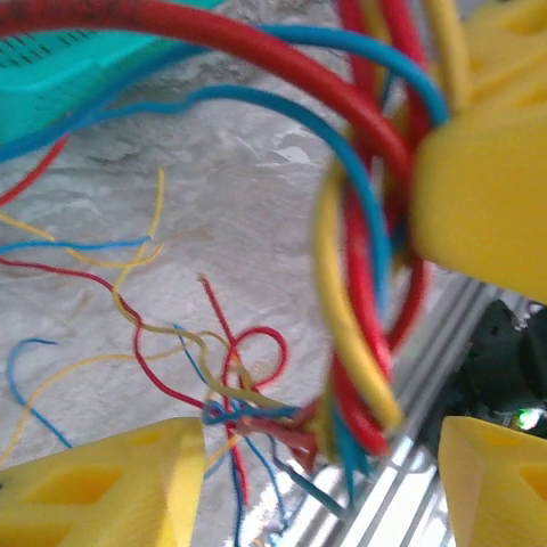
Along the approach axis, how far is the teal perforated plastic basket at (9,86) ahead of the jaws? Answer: 15.1 centimetres more.
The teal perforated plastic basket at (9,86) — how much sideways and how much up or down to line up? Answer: The move is 14.4 centimetres to the left and 6.2 centimetres up.
